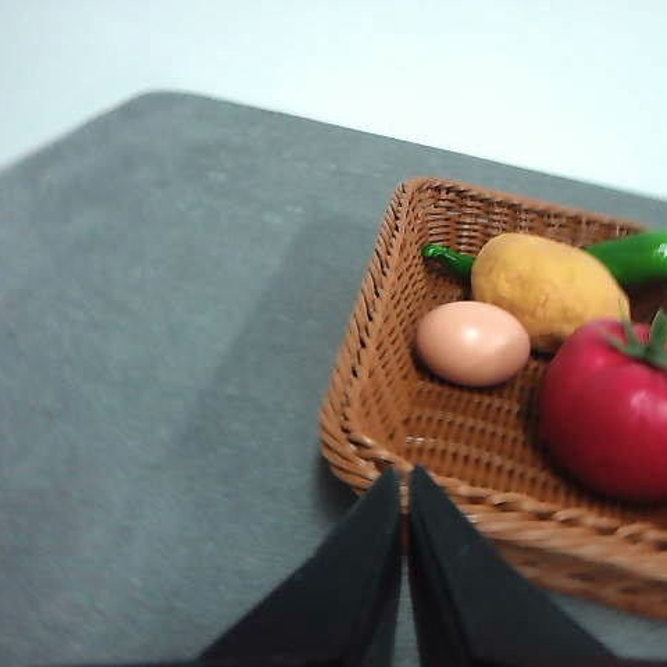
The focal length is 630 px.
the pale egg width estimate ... 6.0cm.
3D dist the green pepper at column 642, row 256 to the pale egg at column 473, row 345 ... 14.5cm.
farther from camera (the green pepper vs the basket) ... The green pepper.
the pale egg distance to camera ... 30.7cm.
